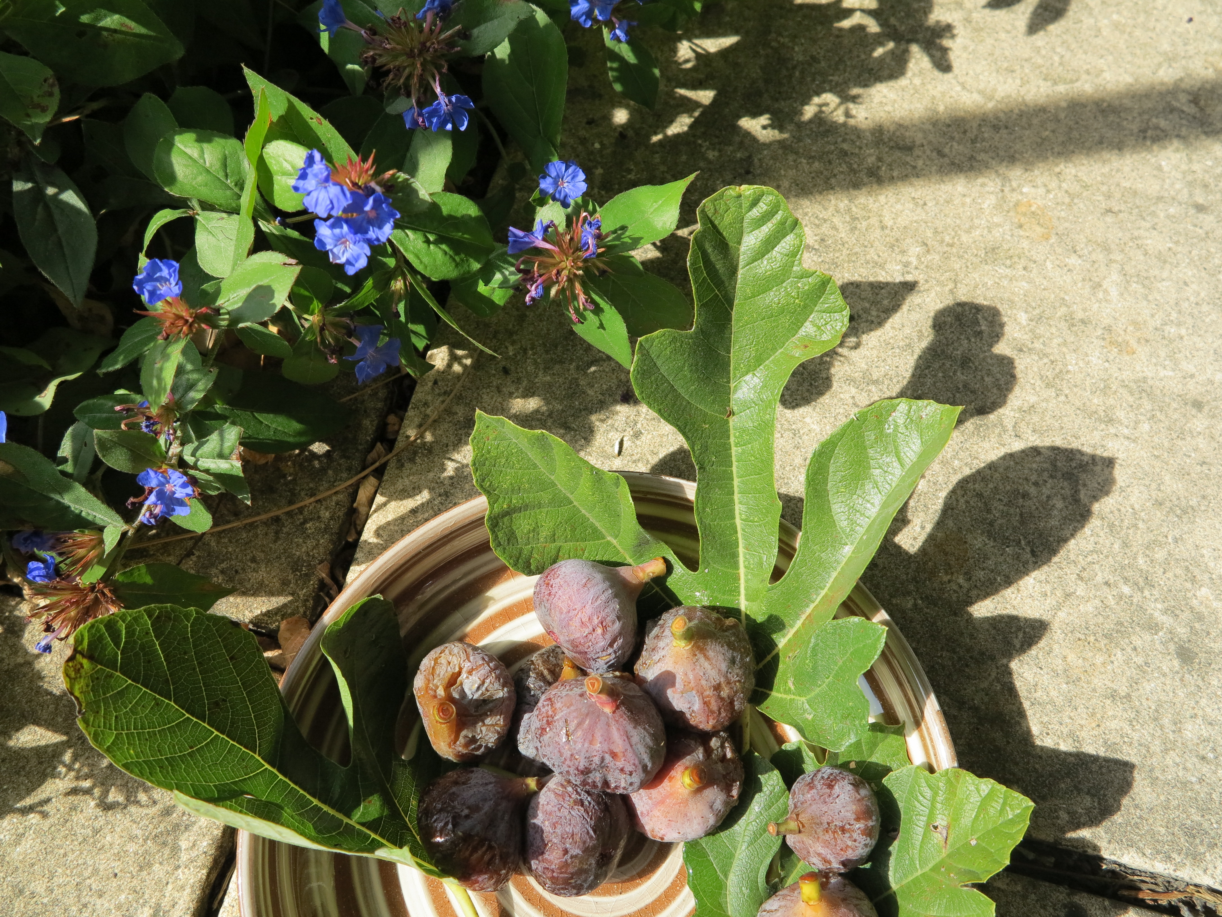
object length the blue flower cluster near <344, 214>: 4.1 cm
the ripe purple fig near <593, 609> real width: 3.9 cm
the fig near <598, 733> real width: 4.5 cm
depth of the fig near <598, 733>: 39.0 cm
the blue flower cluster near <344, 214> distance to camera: 39.8 cm
